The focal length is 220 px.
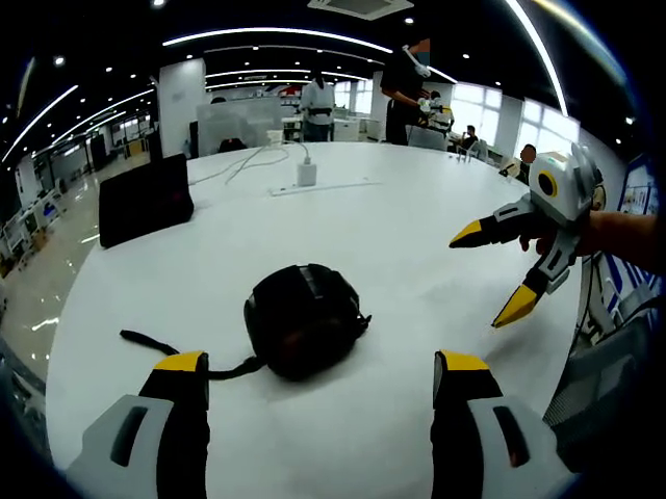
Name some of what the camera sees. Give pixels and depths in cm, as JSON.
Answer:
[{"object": "tape measure", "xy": [304, 321], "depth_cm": 13.3}, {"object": "thin black strap", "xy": [147, 341], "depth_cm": 16.5}]

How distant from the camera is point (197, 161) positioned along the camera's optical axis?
76.4 centimetres

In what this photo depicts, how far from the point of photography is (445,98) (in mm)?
4553

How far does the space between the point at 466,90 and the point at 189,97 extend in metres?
6.95

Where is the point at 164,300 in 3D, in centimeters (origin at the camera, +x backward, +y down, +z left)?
(-22.1, 6.0, 20.8)

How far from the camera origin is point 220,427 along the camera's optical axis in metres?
0.13

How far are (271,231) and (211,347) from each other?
0.21 m

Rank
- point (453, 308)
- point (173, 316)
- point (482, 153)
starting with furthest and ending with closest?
point (482, 153) → point (453, 308) → point (173, 316)

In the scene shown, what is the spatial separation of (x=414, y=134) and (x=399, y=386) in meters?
1.60

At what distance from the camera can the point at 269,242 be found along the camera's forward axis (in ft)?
1.07

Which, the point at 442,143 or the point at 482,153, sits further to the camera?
the point at 482,153

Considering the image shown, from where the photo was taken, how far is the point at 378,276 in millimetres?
281

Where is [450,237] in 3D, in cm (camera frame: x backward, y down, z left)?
(-37.1, -3.1, -23.1)

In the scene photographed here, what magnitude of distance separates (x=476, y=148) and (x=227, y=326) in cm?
455.8

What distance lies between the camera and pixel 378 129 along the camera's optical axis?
5.20 meters

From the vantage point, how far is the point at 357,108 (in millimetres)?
5477

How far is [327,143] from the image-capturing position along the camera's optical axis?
1.03m

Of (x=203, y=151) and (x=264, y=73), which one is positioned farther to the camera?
(x=264, y=73)
